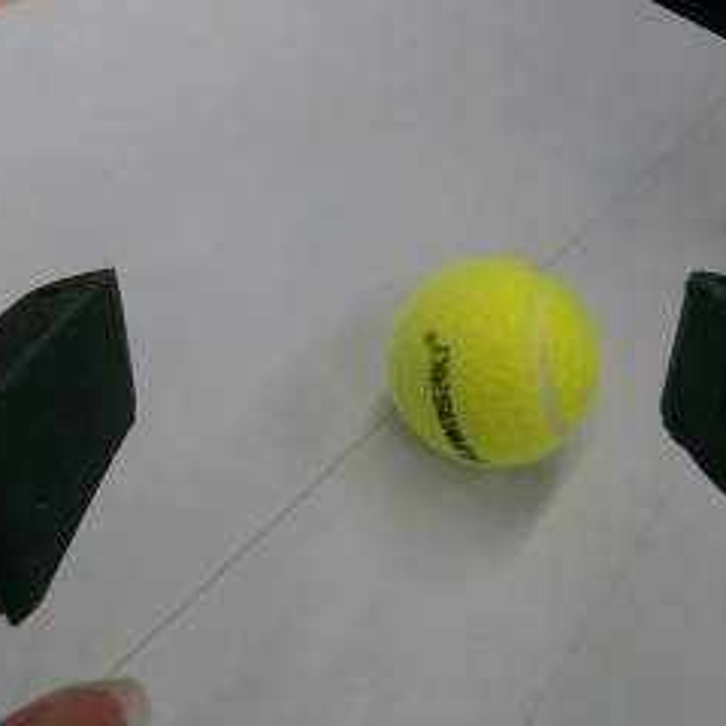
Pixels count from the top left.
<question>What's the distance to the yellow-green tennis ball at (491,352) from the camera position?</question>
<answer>7.3 inches</answer>
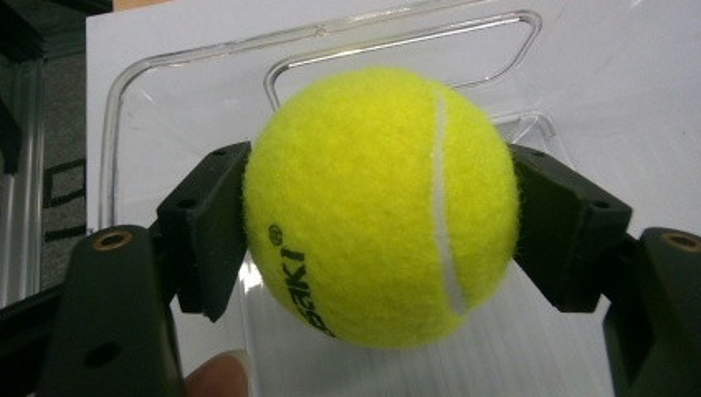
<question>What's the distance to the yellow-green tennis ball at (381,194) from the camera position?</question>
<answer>2.8 inches</answer>
